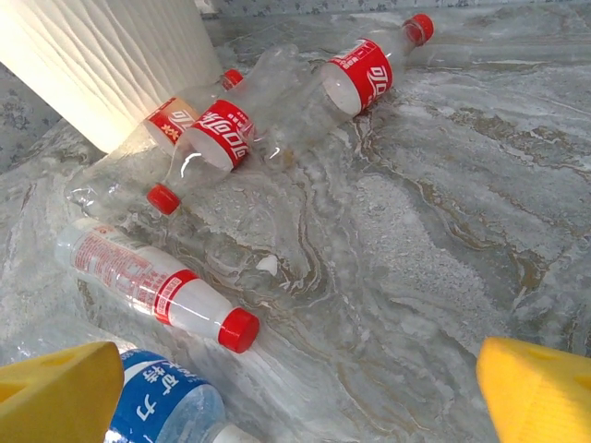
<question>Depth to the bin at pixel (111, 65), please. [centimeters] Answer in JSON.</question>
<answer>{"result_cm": 37.4}</answer>
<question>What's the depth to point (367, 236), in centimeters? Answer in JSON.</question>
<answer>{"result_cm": 30.5}</answer>
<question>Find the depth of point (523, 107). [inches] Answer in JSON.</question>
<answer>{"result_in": 13.2}</answer>
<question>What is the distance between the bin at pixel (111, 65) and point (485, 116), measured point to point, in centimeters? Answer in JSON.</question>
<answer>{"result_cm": 38.1}</answer>
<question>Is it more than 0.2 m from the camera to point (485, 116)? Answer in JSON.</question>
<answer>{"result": true}</answer>
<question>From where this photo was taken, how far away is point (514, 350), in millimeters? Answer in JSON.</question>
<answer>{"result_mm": 81}</answer>
